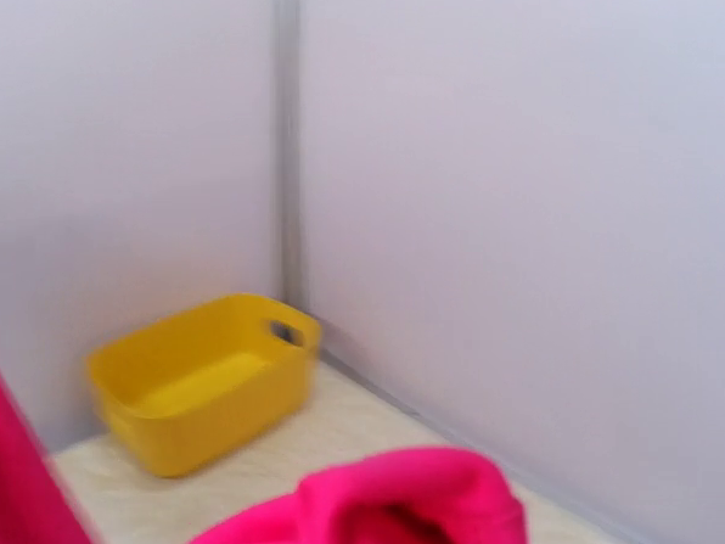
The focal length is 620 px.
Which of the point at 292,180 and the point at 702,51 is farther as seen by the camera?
the point at 292,180

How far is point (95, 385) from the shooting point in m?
0.772

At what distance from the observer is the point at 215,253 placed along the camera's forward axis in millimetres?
947

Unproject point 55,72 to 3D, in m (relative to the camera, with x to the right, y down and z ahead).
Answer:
(-0.368, -0.239, 0.678)

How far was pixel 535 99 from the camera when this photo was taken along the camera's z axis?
645mm

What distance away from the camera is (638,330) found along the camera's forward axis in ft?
2.065

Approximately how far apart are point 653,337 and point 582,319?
8.6cm

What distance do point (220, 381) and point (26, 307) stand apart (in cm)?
33.1

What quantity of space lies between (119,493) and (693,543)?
70.6cm

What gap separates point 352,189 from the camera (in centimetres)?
89.9

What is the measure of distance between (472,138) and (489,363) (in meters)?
0.291

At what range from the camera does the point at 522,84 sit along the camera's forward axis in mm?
651

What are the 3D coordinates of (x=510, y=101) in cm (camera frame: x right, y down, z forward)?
(16.5, -18.9, 66.8)

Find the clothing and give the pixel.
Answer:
(391, 503)

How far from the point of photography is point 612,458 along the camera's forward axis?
69.4 centimetres

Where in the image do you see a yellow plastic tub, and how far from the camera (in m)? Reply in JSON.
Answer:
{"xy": [203, 381], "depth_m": 0.964}

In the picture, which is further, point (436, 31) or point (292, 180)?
point (292, 180)

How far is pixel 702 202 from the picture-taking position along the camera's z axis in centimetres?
54.4

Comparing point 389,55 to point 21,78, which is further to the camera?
point 389,55
